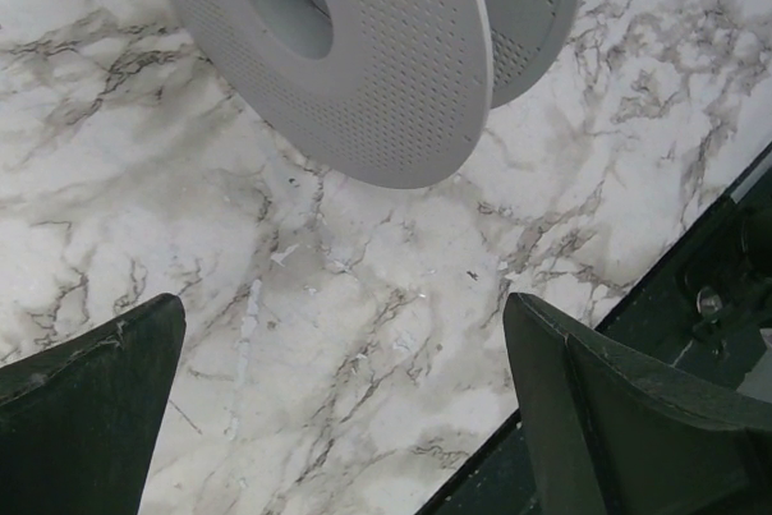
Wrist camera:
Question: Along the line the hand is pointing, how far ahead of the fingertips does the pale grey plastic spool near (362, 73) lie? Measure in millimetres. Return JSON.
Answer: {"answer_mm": 113}

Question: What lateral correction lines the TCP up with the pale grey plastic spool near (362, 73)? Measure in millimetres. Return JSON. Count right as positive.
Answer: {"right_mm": 4}

